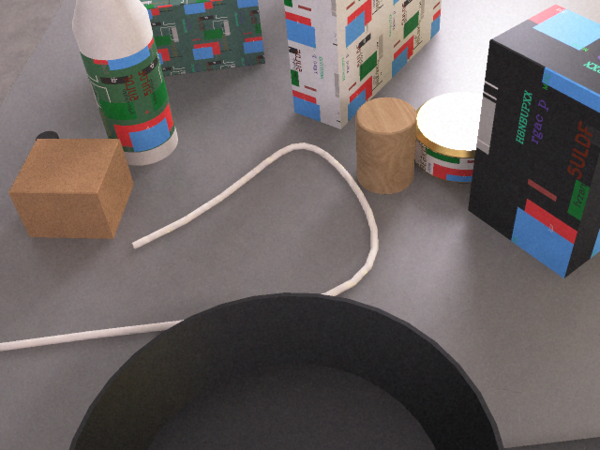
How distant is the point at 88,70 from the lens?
23.33 inches

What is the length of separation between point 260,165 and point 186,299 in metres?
0.15

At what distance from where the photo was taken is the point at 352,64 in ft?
2.09

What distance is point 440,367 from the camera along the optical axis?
17.38 inches

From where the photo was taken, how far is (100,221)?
0.58 m

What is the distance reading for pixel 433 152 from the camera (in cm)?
59.2

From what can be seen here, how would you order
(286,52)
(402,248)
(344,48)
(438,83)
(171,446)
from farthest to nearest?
(286,52) > (438,83) > (344,48) > (402,248) > (171,446)

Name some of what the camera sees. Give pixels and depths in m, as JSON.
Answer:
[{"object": "cylinder", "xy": [385, 144], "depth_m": 0.565}]

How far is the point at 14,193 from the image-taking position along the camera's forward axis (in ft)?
1.84

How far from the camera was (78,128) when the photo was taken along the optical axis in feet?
2.28

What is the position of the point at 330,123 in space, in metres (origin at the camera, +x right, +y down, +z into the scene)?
(0.027, -0.092, 0.668)

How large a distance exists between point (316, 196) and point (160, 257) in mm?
135

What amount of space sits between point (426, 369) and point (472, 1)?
498 millimetres

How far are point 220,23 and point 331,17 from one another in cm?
16.1

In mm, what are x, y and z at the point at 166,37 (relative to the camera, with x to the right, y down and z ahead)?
(-129, -181, 714)

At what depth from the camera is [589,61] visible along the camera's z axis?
1.473ft

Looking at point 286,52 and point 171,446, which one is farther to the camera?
point 286,52

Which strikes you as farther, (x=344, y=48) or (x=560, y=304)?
(x=344, y=48)
